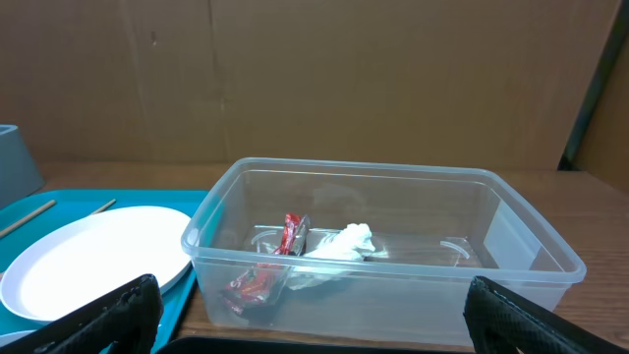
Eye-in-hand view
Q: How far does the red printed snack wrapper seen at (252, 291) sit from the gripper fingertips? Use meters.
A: Estimated at 0.193 m.
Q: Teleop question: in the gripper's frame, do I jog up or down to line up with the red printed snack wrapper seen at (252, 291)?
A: Move down.
